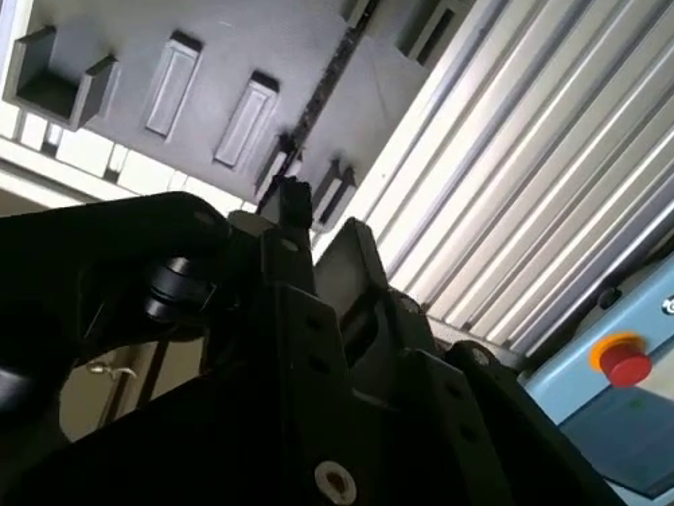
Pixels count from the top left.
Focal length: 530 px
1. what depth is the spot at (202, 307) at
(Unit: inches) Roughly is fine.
4 inches
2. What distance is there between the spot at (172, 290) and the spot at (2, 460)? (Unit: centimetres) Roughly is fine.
5 centimetres
